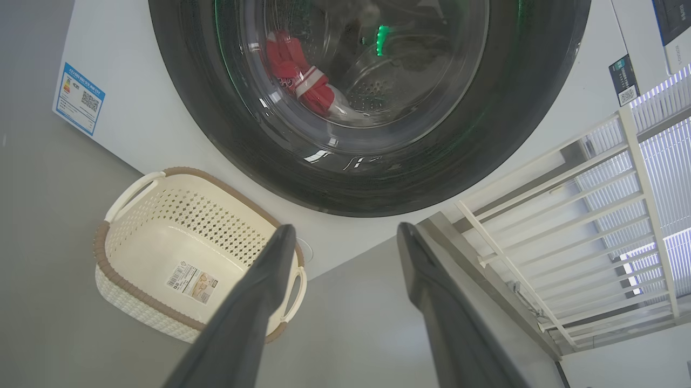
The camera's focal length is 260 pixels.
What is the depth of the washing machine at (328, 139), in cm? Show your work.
Physical size ~ 79.8 cm
Endpoints: (93, 139), (570, 139)
Apparent size = 570 - 93 = 477 px
Distance from the camera = focal length * physical size / apparent size = 260 * 79.8 / 477 = 43.5 cm
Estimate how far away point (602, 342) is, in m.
2.135
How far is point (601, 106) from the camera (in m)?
0.343
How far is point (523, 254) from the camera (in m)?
1.721
